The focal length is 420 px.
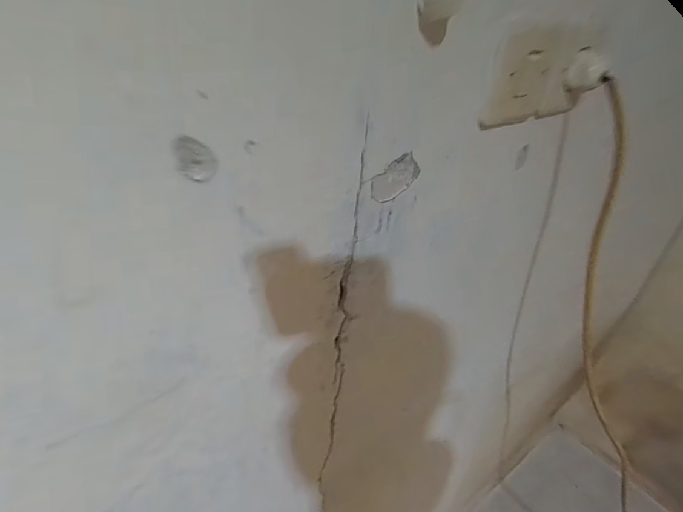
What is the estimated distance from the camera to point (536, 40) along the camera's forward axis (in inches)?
12.92

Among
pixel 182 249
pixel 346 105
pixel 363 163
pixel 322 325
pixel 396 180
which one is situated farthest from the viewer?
pixel 322 325

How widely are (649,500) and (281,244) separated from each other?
1.92m

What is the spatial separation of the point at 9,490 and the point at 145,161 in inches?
8.63

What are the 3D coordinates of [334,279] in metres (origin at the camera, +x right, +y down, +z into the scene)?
(-0.006, 0.019, 0.346)

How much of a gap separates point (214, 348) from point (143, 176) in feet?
0.45

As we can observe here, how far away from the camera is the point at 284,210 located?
0.28m

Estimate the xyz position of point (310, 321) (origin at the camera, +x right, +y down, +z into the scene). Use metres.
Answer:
(-0.026, 0.055, 0.358)

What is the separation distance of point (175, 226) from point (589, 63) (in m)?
0.38

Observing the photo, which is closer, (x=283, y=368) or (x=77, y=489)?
(x=77, y=489)

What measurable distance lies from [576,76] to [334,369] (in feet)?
1.18

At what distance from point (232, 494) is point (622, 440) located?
1696mm

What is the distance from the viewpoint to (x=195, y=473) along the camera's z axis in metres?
0.37

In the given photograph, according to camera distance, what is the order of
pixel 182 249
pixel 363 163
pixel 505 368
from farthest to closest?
pixel 505 368 → pixel 363 163 → pixel 182 249

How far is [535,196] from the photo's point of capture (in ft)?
1.82

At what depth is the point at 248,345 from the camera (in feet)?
1.05

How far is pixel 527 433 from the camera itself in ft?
4.54

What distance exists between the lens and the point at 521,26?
31.4 centimetres

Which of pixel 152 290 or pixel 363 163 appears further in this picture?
pixel 363 163

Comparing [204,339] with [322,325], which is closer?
[204,339]

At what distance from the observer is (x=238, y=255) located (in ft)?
0.89

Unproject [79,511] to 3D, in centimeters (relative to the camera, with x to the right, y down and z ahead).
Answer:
(-18.6, 18.1, 29.9)

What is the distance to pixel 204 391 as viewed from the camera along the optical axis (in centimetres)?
31.7
